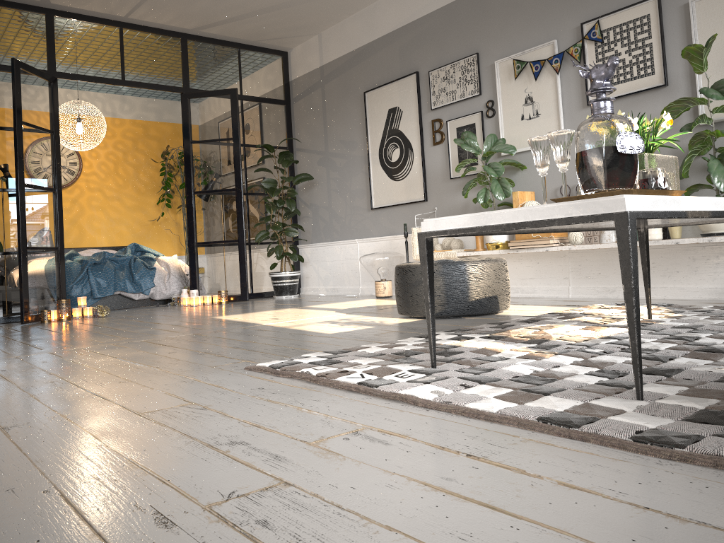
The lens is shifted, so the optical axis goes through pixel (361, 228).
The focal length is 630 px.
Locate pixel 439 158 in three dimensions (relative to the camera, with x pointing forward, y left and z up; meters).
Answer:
(5.74, -0.71, 0.64)

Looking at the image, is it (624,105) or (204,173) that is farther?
(204,173)

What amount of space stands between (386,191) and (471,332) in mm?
3550

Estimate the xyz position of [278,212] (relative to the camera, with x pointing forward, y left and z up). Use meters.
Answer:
(7.05, 0.94, 0.18)

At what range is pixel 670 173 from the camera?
7.07ft

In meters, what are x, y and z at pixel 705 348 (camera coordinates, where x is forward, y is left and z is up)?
(2.08, -1.14, -0.40)

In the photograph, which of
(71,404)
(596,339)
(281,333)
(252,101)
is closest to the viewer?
(71,404)

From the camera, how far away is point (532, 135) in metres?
4.92

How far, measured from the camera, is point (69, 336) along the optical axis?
413 centimetres

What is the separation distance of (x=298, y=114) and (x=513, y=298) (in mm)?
3823

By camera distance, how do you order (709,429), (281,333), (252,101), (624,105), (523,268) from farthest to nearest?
(252,101) → (523,268) → (624,105) → (281,333) → (709,429)

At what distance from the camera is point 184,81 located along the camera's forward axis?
6881mm

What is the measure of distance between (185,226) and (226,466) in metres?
8.25

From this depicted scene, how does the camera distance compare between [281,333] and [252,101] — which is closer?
[281,333]

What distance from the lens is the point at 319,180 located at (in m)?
7.27

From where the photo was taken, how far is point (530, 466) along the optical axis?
3.70ft

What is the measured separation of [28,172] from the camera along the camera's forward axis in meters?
5.54

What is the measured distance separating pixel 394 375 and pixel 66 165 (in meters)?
7.88

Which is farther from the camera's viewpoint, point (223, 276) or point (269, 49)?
point (269, 49)

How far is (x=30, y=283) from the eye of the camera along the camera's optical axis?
5.47 m

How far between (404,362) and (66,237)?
7577 mm

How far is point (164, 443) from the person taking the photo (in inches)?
56.3

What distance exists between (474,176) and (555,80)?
1071 mm
